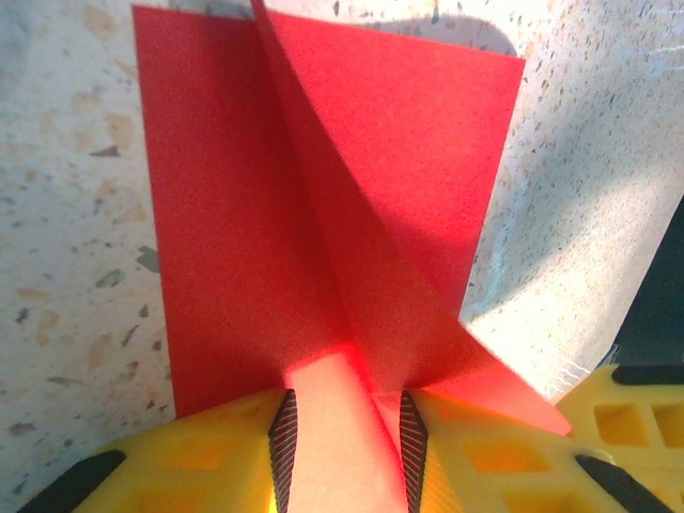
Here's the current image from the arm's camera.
Prompt: Compared with the point at column 399, row 288, is the point at column 565, row 320 closer to the camera?
(A) No
(B) Yes
Response: (A) No

Prompt: What's the distance from my viewpoint to the point at column 384, row 18?
(A) 124 millimeters
(B) 72 millimeters
Response: (B) 72 millimeters

Prompt: How far into the scene is the point at column 606, row 125, counting from the camera?
(A) 365 millimeters
(B) 179 millimeters
Response: (B) 179 millimeters

Prompt: Range to the point at column 218, row 317?
(A) 16 millimeters
(B) 33 millimeters
(C) 72 millimeters
Response: (C) 72 millimeters

Prompt: Could you estimate how far the point at column 484, row 31 is from the camera?
(A) 93 millimeters
(B) 30 millimeters
(C) 44 millimeters
(D) 64 millimeters
Response: (A) 93 millimeters

Prompt: camera to the point at column 434, row 64 distance pls
(A) 155 millimeters
(B) 86 millimeters
(C) 282 millimeters
(D) 47 millimeters
Response: (B) 86 millimeters

